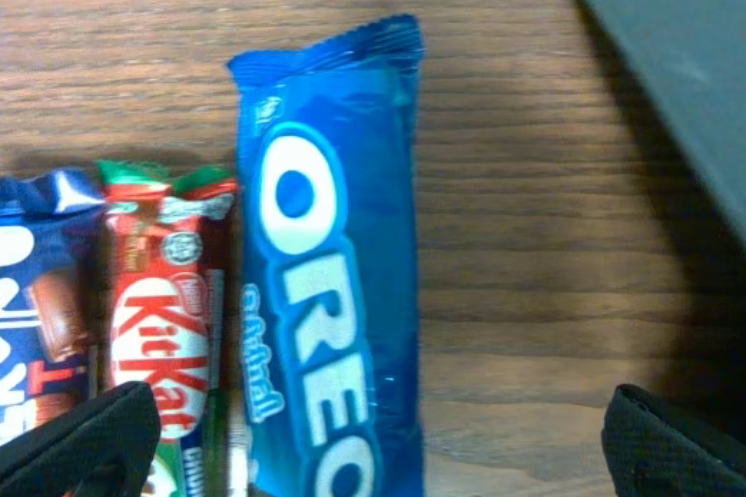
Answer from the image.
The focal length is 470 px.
Seen from the camera, does reaching the blue oreo packet at pixel 327,105 from its right put the hand between the KitKat bar at pixel 168,221 and the blue oreo packet at pixel 327,105?
A. no
B. yes
=> A
A hand reaching in from which edge of the photo is more likely to knock the blue chocolate bar at pixel 22,222, left or right?
A. left
B. right
=> A
To give the blue oreo packet at pixel 327,105 more sideways clearance from the KitKat bar at pixel 168,221, which way should the blue oreo packet at pixel 327,105 be slid in the image, right or left?
A. right
B. left
=> A
If this photo were turned upside down, which would then appear lower in it: the blue chocolate bar at pixel 22,222 or the blue oreo packet at pixel 327,105?
A. the blue chocolate bar
B. the blue oreo packet
=> B
